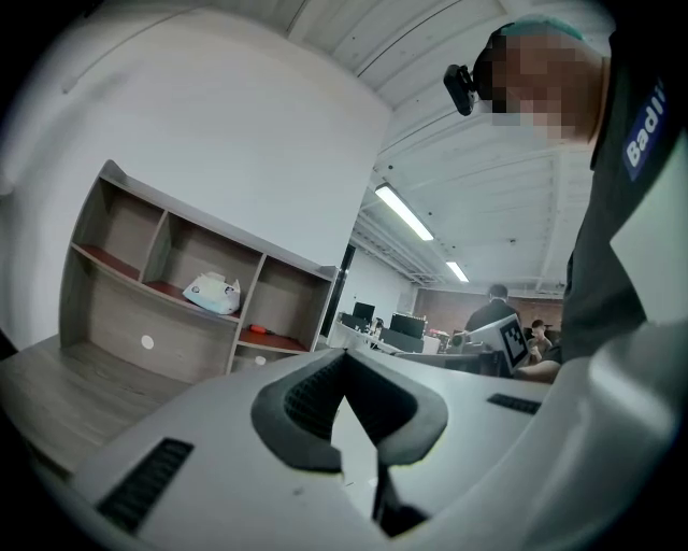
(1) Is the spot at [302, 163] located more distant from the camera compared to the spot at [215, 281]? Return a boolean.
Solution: True
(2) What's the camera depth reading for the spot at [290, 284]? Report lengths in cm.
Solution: Approximately 61.8 cm.
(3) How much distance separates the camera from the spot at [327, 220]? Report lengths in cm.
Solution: Somewhere near 72.2 cm.
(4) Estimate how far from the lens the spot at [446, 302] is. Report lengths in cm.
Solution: Around 530.5 cm.
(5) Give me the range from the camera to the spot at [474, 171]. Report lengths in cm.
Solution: Approximately 141.0 cm.
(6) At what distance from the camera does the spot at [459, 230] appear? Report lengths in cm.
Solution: About 264.3 cm.
